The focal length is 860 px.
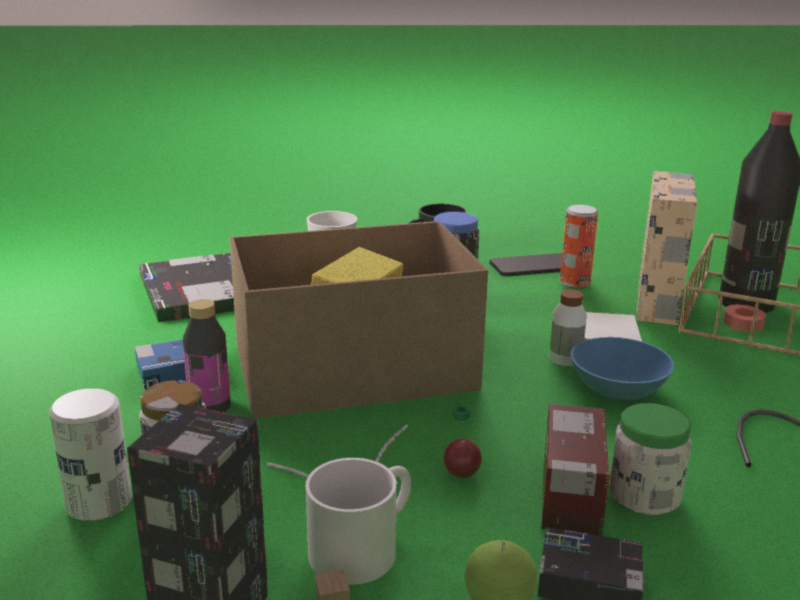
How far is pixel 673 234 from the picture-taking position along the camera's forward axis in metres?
1.280

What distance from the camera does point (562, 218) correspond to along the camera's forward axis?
5.961 feet

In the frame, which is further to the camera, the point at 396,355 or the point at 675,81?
the point at 675,81

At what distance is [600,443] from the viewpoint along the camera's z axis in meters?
0.888

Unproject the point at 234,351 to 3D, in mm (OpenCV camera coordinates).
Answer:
(-237, 74, 1232)

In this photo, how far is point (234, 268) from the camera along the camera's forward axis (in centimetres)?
113.4

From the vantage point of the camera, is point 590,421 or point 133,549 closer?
point 133,549

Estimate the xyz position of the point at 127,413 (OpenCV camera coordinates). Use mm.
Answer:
(-339, 141, 1073)

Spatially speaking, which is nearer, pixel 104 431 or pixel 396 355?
pixel 104 431

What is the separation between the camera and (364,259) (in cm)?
114.5

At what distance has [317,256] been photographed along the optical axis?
1.213 metres

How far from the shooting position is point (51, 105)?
286.4 cm

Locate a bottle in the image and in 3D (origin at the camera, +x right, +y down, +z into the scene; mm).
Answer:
[762,216], at (554, -128, 1316)

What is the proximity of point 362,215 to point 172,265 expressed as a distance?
47.8 cm

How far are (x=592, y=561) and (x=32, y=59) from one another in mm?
3753

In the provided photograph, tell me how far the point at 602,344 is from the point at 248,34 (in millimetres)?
4066

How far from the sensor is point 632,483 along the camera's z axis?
0.888m

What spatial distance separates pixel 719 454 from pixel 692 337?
321mm
